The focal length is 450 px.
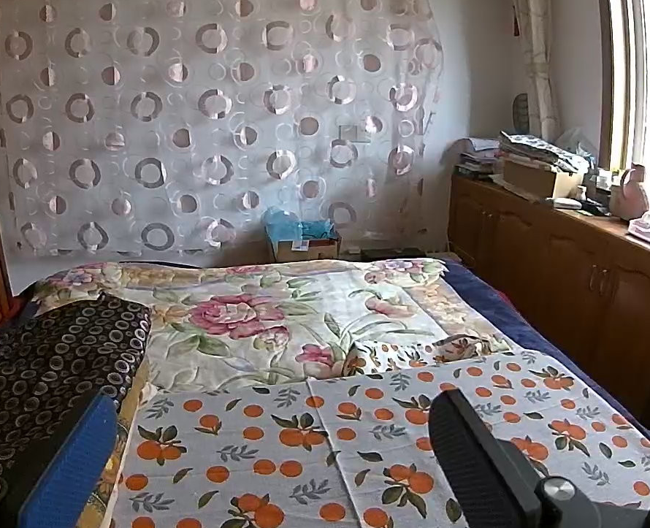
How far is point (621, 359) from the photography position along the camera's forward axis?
50.30 inches

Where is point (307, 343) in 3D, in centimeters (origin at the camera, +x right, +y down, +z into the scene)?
(-3.9, 18.6, 105.0)

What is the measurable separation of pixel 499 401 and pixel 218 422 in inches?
11.72

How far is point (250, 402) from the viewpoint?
0.444 meters

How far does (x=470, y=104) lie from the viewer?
2149 millimetres

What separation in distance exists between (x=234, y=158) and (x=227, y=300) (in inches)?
36.43

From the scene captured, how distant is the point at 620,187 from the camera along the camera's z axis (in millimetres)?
1495

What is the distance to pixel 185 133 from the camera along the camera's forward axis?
186.9 cm

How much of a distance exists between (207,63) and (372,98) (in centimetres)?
76.8

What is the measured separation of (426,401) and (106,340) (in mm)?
333

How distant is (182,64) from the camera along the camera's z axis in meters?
1.759

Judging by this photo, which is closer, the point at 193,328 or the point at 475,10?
the point at 193,328

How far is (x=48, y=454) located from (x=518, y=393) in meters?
0.491

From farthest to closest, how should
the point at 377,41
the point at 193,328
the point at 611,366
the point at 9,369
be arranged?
the point at 377,41 → the point at 611,366 → the point at 193,328 → the point at 9,369

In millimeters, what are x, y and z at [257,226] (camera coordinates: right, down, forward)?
(-313, -178, 2093)

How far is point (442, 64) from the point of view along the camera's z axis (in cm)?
204.5

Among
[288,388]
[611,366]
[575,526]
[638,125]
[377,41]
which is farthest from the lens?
[377,41]

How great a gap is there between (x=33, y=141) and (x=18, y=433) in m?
1.899

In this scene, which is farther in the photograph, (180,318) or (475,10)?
(475,10)

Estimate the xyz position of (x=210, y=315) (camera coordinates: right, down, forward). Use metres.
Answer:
(-0.300, 0.137, 1.162)

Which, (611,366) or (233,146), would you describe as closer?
(611,366)

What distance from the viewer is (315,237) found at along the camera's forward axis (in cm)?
199.7

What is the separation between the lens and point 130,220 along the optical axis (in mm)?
1927
